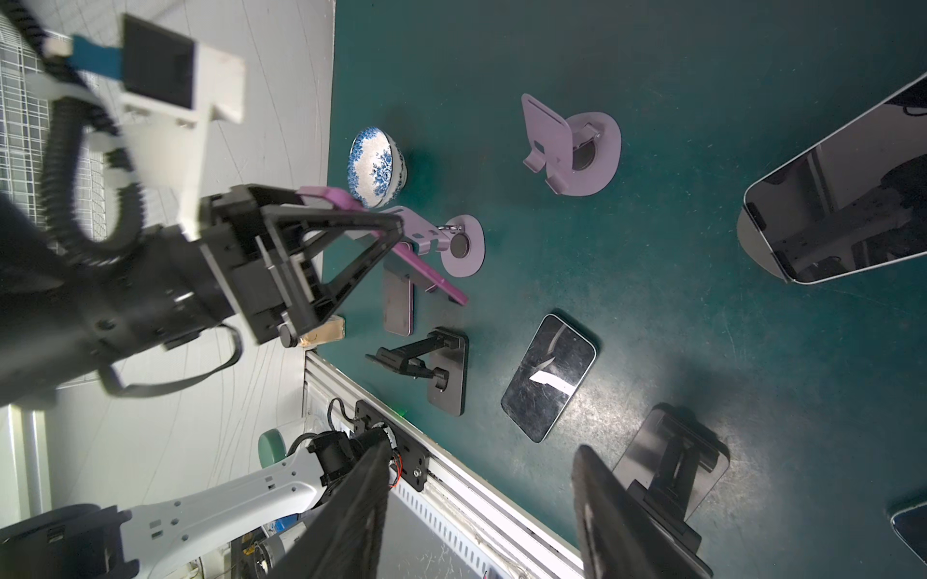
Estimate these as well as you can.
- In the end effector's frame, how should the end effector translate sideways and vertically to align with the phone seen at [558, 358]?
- 0.095 m right, 0.157 m down.
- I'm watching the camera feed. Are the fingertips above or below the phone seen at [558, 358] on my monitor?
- Below.
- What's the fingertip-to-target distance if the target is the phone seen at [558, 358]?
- 0.303 m.
